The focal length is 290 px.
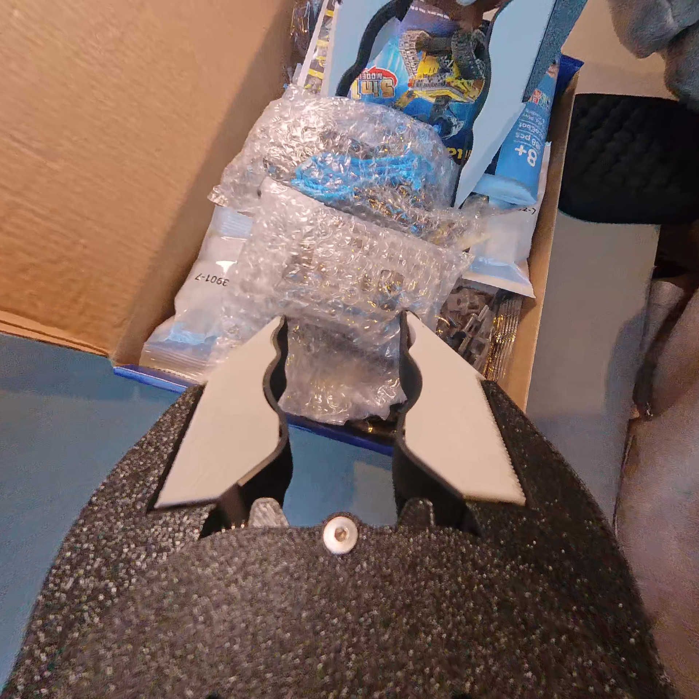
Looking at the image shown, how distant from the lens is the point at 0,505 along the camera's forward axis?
0.179m

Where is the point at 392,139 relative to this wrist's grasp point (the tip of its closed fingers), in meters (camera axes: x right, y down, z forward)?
(0.026, -0.111, 0.024)

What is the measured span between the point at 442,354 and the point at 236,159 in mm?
166

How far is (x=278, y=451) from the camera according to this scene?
0.071 m

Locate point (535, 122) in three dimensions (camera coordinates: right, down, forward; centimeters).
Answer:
(12.8, -15.6, 20.1)

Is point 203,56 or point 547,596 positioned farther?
point 203,56

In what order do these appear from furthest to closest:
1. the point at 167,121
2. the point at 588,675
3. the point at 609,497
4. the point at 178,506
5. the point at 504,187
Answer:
1. the point at 609,497
2. the point at 504,187
3. the point at 167,121
4. the point at 178,506
5. the point at 588,675

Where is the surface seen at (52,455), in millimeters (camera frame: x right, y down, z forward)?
(-190, 68, 188)

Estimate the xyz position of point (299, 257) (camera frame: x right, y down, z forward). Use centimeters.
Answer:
(-2.6, -4.7, 14.8)

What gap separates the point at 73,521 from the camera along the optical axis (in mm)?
182

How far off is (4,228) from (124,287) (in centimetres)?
4.6

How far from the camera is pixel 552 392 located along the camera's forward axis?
23.7 cm

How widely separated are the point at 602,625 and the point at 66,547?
0.091 metres

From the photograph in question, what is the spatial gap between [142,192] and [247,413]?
145 mm

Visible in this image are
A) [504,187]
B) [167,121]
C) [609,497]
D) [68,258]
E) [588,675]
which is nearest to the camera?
[588,675]

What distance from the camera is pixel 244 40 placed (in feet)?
0.604

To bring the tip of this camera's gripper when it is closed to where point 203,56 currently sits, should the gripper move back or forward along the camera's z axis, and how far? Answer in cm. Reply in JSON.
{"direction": "forward", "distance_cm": 2.0}

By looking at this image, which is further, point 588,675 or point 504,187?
point 504,187

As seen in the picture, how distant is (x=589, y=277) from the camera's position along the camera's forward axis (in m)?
0.261

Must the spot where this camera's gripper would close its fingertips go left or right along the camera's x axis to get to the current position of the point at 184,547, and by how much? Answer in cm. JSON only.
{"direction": "left", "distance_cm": 3.0}

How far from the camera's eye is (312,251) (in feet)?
0.488

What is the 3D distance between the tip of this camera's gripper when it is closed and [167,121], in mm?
148

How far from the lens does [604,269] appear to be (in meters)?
0.264

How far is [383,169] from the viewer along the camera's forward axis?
0.564 feet

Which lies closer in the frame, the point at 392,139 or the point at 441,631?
the point at 441,631

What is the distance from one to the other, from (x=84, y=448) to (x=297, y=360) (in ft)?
0.524

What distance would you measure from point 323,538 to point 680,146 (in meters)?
0.444
